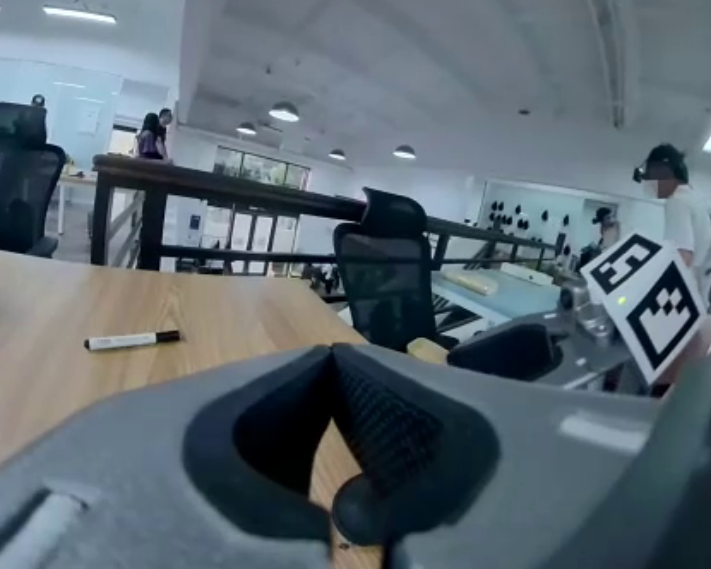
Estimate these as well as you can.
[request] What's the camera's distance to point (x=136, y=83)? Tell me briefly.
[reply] Estimated at 2.47 m.
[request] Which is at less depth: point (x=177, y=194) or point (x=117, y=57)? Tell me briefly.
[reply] Point (x=177, y=194) is closest.
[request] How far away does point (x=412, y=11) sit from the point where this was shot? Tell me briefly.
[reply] Point (x=412, y=11) sits about 1.96 m away.
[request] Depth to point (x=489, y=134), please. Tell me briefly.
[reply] I'd say 4.51 m.
